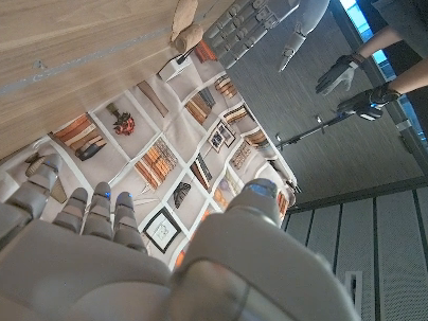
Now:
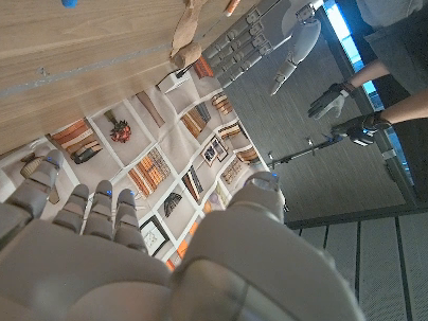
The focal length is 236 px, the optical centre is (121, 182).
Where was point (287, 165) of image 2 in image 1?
[296, 146]
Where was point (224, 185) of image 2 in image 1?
[233, 171]
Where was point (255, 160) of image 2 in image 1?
[264, 143]
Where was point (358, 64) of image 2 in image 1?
[366, 33]
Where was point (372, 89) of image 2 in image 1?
[382, 58]
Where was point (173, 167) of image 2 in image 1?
[180, 157]
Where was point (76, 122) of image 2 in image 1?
[78, 117]
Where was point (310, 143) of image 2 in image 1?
[319, 121]
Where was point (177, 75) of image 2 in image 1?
[178, 61]
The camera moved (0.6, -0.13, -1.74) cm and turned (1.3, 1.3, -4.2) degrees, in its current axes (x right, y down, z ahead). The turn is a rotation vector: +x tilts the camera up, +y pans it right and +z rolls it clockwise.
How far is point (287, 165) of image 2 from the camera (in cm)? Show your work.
Same point in image 1: (296, 146)
Lens distortion: small
Without the rotation = (296, 146) rotated by (-1.3, -1.3, 4.2) degrees = (289, 164)
Parallax in x = 289 - 287 = 2 px, too small to triangulate
Depth by eye ≈ 202.1 cm
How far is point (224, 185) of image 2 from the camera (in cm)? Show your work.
Same point in image 1: (233, 171)
Lens distortion: small
Without the rotation = (233, 171) rotated by (-1.3, -1.3, 4.2) degrees = (227, 184)
Parallax in x = 227 - 224 = 3 px, too small to triangulate
Depth by eye ≈ 103.9 cm
